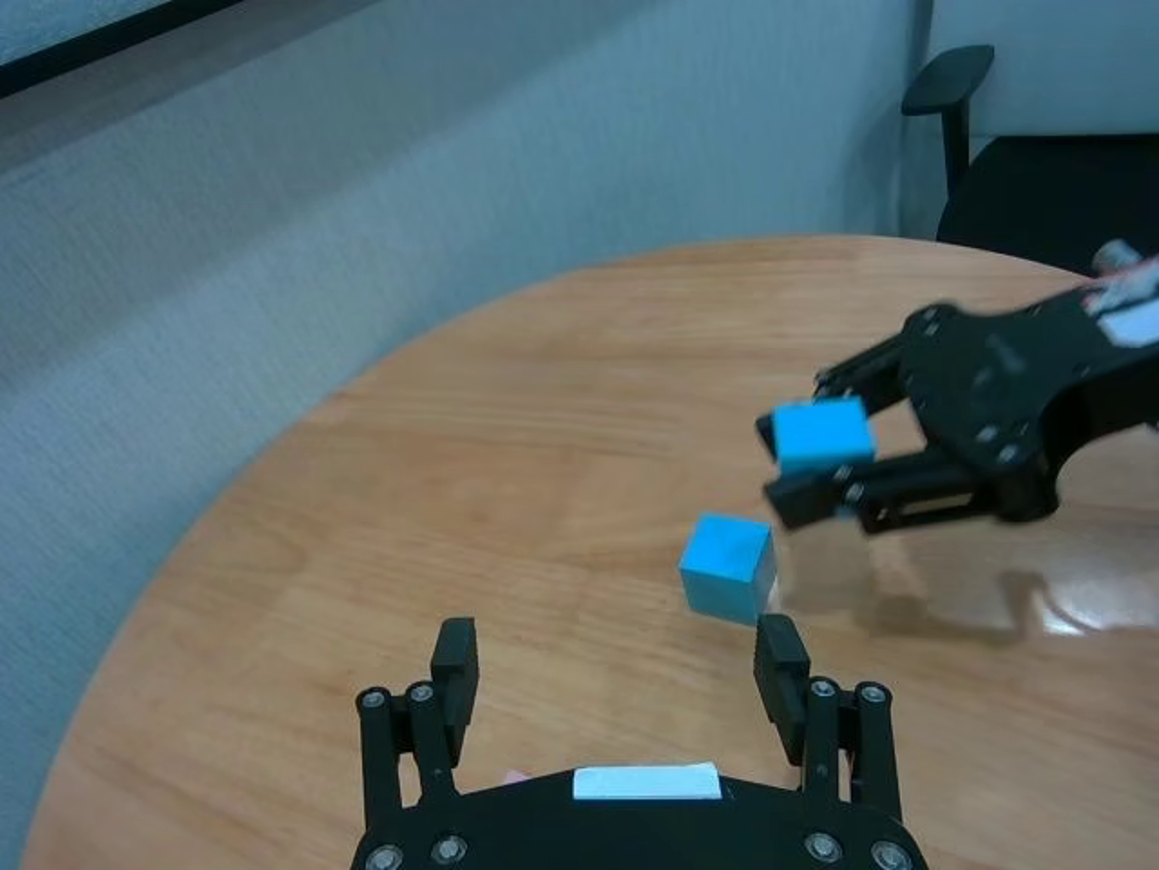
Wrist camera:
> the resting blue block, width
1.6 in, roughly.
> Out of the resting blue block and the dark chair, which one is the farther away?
The dark chair is further.
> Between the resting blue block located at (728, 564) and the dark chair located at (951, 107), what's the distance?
The distance is about 39.3 in.
